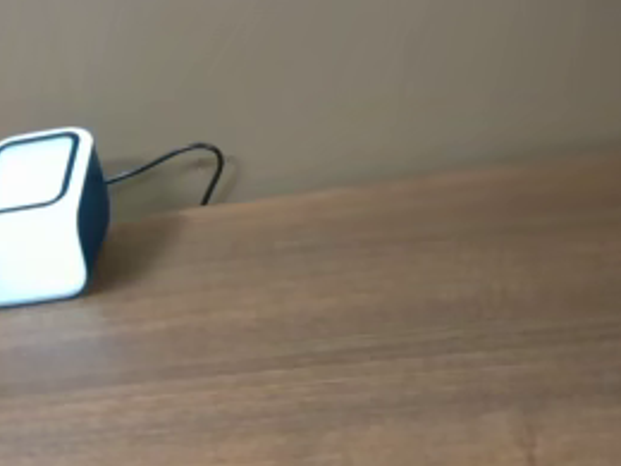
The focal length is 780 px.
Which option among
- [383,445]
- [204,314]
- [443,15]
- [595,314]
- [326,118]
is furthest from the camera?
[326,118]

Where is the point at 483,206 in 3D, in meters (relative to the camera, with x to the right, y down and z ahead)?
(0.123, -0.019, 0.556)

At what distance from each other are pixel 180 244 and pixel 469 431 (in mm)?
292

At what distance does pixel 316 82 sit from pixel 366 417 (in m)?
0.30

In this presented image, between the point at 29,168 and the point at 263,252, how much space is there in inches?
7.24

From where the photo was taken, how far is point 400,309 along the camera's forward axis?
460 mm

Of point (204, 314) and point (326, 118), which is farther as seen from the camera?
point (326, 118)

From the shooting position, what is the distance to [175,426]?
400mm

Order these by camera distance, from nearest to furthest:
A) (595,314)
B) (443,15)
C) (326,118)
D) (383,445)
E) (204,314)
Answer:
(383,445)
(595,314)
(204,314)
(443,15)
(326,118)

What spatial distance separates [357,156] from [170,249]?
16.9 centimetres

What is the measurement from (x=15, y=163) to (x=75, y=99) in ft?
0.26

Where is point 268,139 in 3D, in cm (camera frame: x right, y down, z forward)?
(-3.4, -7.6, 62.8)

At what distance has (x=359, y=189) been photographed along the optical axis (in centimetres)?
61.6

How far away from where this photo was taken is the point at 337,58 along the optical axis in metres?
0.60

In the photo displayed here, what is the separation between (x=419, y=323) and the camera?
44.5 cm

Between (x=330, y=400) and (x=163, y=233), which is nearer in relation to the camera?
(x=330, y=400)

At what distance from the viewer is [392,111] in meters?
0.61

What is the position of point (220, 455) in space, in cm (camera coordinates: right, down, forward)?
(-4.3, 10.7, 37.5)

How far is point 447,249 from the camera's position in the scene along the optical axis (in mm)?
510

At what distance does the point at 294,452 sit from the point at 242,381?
2.63 inches

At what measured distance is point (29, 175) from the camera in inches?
21.88

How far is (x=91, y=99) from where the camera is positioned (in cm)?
61.6

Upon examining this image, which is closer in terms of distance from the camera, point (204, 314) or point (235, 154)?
point (204, 314)
